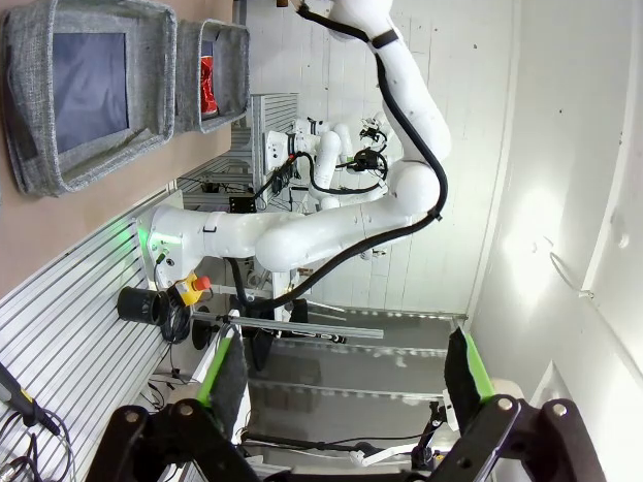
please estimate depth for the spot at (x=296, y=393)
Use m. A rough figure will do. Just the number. 3.07
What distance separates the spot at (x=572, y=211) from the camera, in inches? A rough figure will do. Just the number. 77
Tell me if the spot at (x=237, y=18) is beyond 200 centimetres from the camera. yes
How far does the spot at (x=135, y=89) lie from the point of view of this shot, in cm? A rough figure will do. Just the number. 52
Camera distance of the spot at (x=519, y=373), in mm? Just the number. 2422
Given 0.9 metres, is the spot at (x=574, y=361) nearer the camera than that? no
